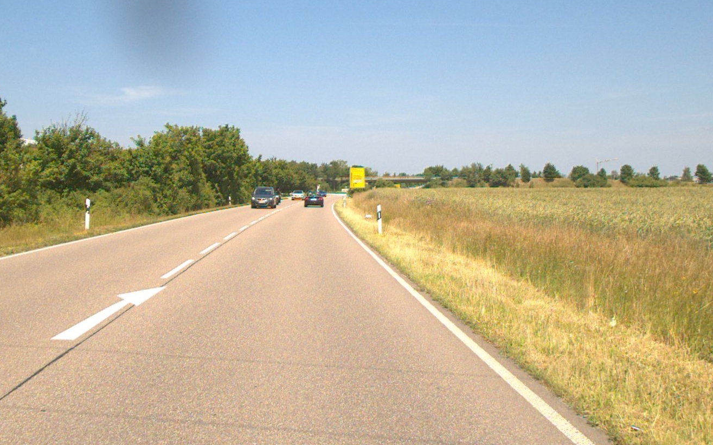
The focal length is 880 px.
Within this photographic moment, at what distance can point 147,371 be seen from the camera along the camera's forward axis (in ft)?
23.8

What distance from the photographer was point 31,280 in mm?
14088

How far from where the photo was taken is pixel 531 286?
15204mm

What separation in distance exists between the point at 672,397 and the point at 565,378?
0.86 meters

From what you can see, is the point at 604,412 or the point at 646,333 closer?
the point at 604,412

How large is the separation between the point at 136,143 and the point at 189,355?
158 feet

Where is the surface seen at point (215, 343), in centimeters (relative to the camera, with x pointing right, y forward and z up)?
(-140, 871, -115)

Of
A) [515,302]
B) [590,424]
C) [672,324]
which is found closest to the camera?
[590,424]

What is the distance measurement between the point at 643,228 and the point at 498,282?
5.83 m

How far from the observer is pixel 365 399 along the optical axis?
21.3 ft

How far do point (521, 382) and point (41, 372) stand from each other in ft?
12.9

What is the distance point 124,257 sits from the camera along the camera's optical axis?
61.9ft

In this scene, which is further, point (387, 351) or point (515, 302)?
point (515, 302)

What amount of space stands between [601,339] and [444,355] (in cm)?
215

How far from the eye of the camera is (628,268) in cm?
1398

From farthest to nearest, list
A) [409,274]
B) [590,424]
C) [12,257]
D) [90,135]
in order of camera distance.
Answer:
1. [90,135]
2. [12,257]
3. [409,274]
4. [590,424]

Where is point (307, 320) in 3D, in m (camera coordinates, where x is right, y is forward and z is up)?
(-0.57, 10.35, -1.10)

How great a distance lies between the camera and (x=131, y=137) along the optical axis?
54.4 metres

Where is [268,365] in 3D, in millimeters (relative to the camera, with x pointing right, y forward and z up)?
(-761, 7590, -1183)

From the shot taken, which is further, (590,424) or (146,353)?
(146,353)

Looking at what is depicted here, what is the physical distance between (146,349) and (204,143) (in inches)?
2782

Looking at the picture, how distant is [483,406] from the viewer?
20.9 ft

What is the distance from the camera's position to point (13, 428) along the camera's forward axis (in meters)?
5.59
